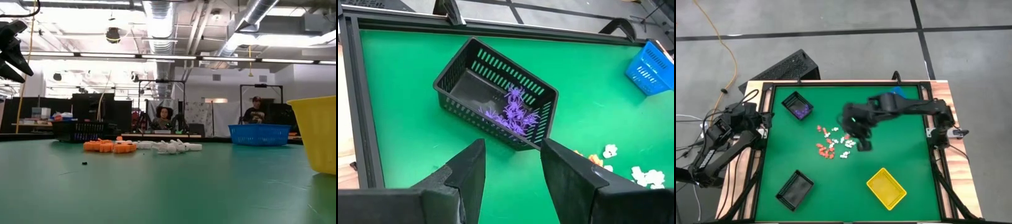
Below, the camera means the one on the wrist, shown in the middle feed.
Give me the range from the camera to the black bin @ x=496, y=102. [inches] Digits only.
12.3

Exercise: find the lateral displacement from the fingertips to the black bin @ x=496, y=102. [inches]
0.3 to the left

